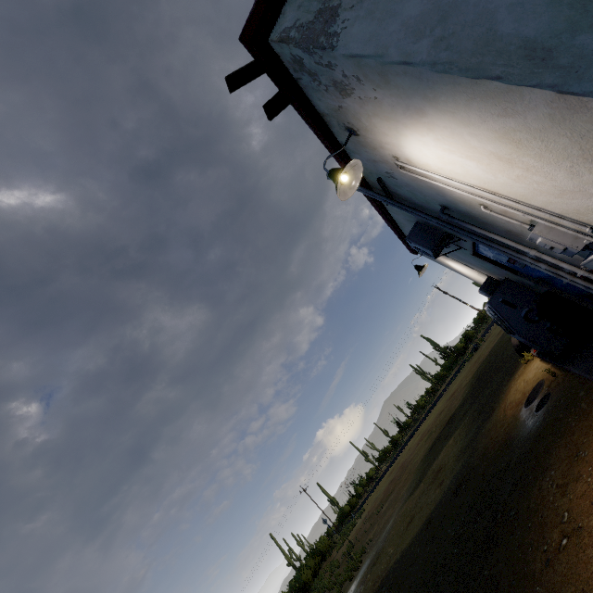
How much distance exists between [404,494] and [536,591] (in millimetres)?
14217

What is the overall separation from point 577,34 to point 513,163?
0.90 metres

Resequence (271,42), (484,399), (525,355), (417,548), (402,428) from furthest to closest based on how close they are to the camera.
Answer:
1. (402,428)
2. (484,399)
3. (525,355)
4. (417,548)
5. (271,42)

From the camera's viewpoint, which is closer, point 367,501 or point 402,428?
point 367,501

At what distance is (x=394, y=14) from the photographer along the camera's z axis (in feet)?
6.55

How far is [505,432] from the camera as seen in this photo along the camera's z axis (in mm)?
6297

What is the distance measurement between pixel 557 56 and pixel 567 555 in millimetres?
3728

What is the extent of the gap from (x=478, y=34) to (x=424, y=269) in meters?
7.57

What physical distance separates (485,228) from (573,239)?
1.24 metres

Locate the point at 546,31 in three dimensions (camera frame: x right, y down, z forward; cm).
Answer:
(131, -139, 156)

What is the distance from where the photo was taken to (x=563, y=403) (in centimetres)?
440

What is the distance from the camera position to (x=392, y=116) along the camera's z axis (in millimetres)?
2617

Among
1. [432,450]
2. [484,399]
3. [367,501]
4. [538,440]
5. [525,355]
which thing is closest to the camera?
[538,440]

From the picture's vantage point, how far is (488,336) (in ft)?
83.9

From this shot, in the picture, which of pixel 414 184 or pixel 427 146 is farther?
pixel 414 184

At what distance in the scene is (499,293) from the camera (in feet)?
19.9

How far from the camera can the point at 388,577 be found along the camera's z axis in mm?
7984

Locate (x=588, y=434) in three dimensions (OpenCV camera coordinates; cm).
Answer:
(333, 157, 338)

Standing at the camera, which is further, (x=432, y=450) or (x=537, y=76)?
(x=432, y=450)

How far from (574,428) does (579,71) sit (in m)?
4.13

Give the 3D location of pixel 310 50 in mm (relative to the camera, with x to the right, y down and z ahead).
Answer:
(114, -1951, 2352)

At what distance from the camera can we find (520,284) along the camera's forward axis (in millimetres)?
5914

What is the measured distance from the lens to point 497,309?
239 inches
